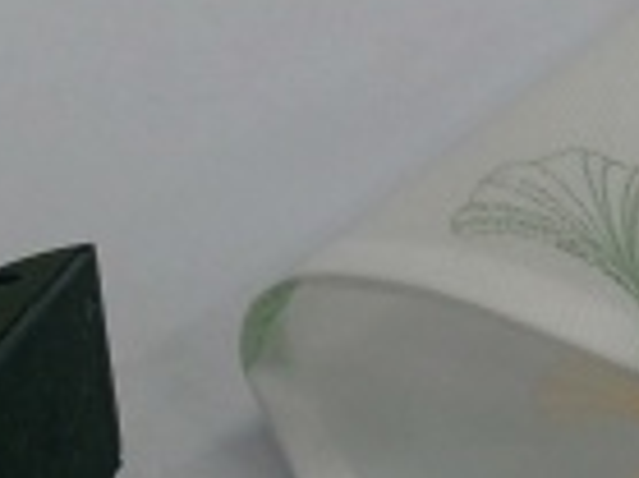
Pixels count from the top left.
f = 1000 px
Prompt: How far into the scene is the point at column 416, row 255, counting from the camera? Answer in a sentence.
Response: I'd say 5.9 in.

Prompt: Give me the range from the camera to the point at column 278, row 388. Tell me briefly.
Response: About 7.2 in.

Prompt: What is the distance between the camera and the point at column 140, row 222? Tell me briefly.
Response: About 8.4 in from the camera.

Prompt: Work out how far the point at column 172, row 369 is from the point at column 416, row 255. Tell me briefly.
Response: Just about 2.4 in.

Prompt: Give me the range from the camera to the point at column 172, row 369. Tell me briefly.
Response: Around 7.4 in.

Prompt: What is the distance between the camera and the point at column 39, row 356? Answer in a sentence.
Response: It's roughly 3.5 in from the lens.

